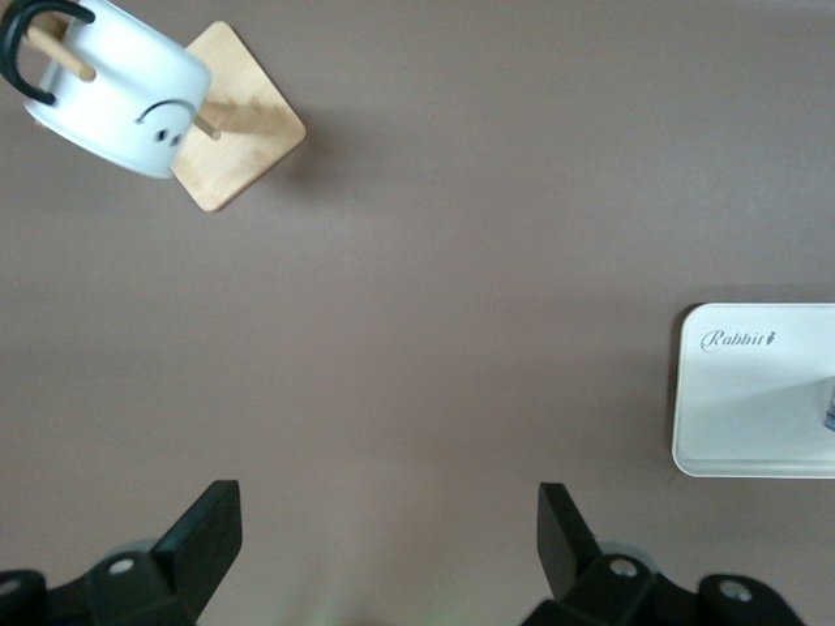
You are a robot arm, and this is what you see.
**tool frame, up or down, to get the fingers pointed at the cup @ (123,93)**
Up

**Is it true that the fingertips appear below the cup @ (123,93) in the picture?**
Yes

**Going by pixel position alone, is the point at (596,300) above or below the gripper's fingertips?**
Above

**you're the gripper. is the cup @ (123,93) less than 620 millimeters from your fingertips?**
Yes

